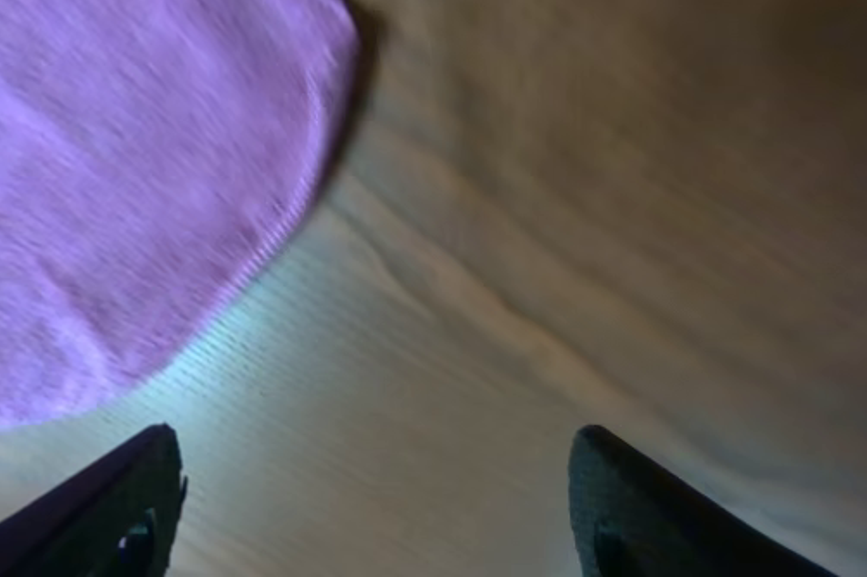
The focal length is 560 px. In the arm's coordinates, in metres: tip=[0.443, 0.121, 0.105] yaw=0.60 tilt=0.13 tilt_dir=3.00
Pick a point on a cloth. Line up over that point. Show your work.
Cloth: pixel (47, 182)
Where the gripper would land: (399, 253)
Gap right in the picture ≈ -0.131 m
Gap up in the picture ≈ 0.022 m
Picture right, in the arm's axes = (cos(yaw), sin(yaw)) = (cos(0.60), sin(0.60)) = (0.825, 0.565)
Picture up, in the arm's axes = (-sin(yaw), cos(yaw)) = (-0.565, 0.825)
Move = gap right × picture right + gap up × picture up = -0.131 × (0.825, 0.565) + 0.022 × (-0.565, 0.825) = (-0.121, -0.056) m
Goal = tip + move = (0.443, 0.121) + (-0.121, -0.056) = (0.322, 0.065) m
Length of the move = √((-0.121)² + (-0.056)²) = 0.133 m
Already lined up (within 0.02 m)? 0.133 ≥ 0.02, so no
